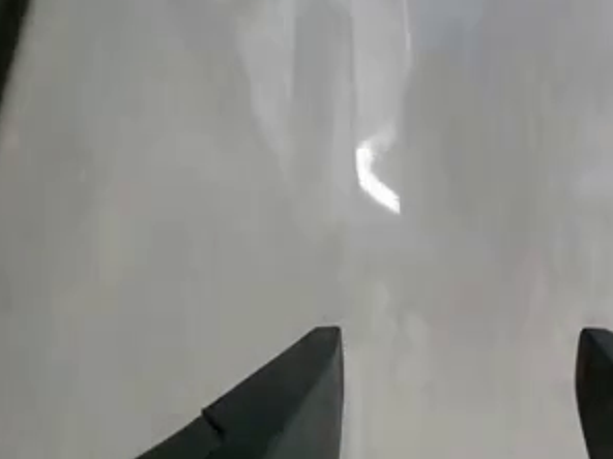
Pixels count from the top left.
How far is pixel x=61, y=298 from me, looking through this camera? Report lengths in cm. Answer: 26.6
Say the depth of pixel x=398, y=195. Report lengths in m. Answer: 0.259
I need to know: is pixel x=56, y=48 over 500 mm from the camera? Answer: no
